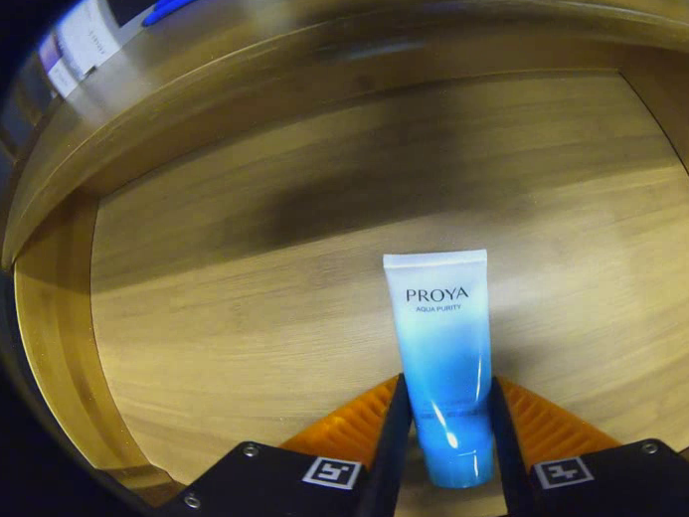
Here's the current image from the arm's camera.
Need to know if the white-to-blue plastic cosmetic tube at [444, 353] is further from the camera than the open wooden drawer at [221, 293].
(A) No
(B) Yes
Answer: A
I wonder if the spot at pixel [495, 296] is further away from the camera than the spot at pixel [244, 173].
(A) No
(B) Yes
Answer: A
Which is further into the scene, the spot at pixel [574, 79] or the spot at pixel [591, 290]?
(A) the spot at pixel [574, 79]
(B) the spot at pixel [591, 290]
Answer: A
